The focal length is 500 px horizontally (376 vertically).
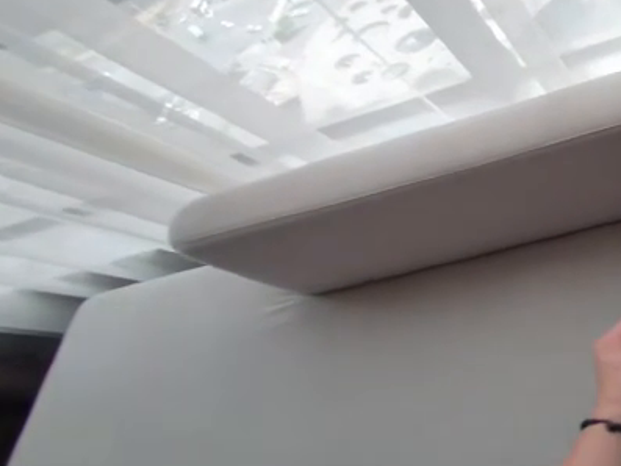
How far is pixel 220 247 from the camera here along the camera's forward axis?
92.7cm

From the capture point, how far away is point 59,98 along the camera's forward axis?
0.84 meters

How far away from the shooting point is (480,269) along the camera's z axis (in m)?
0.86

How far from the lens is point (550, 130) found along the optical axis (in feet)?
1.82

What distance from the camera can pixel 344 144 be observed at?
0.96 meters

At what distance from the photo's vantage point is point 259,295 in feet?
3.67

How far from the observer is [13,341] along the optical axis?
1926mm

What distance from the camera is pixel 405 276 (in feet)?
3.08
